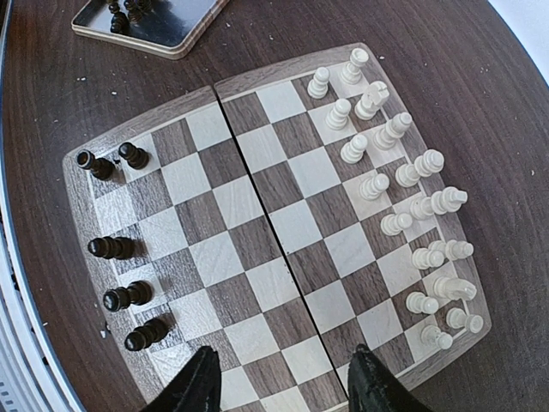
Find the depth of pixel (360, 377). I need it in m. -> Around 0.076 m.
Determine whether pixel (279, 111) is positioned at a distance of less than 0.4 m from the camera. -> Yes
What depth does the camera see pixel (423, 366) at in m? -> Its depth is about 0.187 m.
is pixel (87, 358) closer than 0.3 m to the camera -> Yes
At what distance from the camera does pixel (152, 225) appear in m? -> Pixel (152, 225) sits about 0.194 m away.
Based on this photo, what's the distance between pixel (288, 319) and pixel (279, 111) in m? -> Best guess: 0.151 m.
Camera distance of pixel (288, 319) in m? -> Somewhere near 0.188 m.
